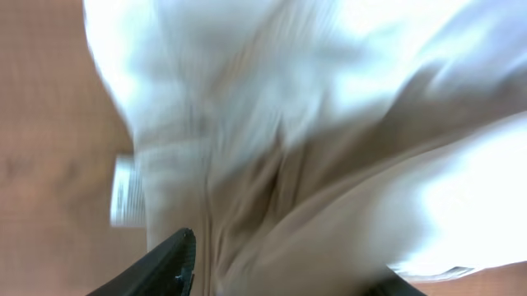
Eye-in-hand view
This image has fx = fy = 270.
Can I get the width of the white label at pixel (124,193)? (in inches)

0.8 inches

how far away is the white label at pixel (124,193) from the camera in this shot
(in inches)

7.2 inches

